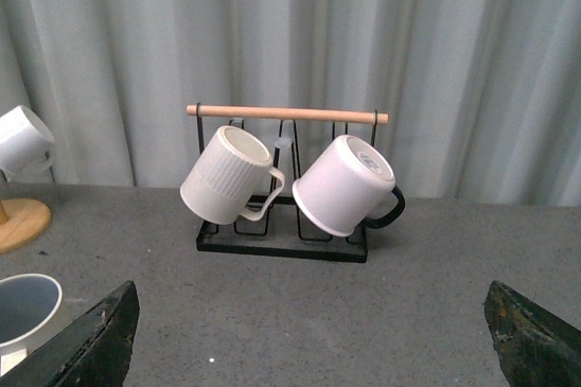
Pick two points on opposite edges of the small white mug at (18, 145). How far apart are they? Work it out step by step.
Physical size: about 7.9 cm
Edges: (1, 116), (33, 171)
Size in pixels = sqrt((33 - 1)^2 + (171 - 116)^2) = 64 px
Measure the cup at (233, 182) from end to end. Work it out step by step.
Physical size: about 11.5 cm
Edges: (208, 221), (261, 142)
Size in pixels = sqrt((261 - 208)^2 + (221 - 142)^2) = 95 px
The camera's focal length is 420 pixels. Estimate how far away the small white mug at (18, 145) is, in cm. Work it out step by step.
Distance = focal length * physical size / size in pixels = 420 * 7.9 / 64 = 51.8 cm
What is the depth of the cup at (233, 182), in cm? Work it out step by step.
Distance = focal length * physical size / size in pixels = 420 * 11.5 / 95 = 50.8 cm
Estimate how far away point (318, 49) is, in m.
0.613
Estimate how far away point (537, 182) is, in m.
0.679
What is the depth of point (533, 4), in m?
0.557
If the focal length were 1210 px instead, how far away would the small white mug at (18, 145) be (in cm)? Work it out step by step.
Distance = focal length * physical size / size in pixels = 1210 * 7.9 / 64 = 149.4 cm
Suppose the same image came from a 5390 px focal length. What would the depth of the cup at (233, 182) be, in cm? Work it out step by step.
Distance = focal length * physical size / size in pixels = 5390 * 11.5 / 95 = 652.5 cm
